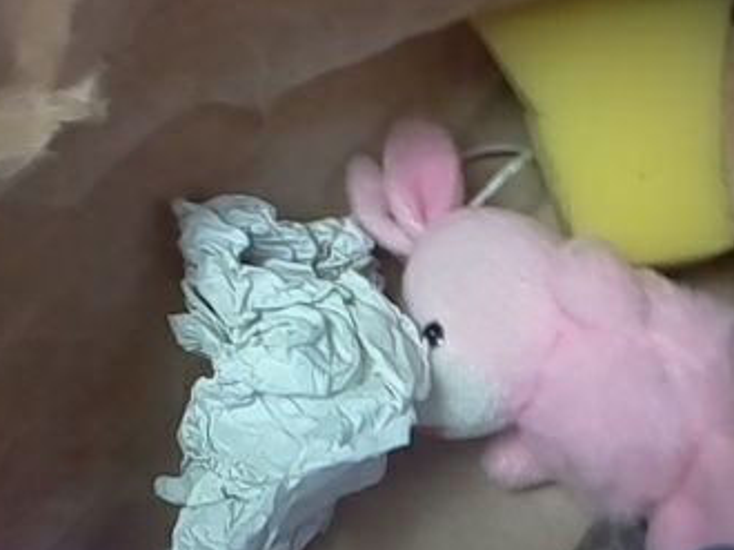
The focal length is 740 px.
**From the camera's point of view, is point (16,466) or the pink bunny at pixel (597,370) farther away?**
Point (16,466).

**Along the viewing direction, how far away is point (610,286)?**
0.114 meters.

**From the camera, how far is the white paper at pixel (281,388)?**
0.115 meters.

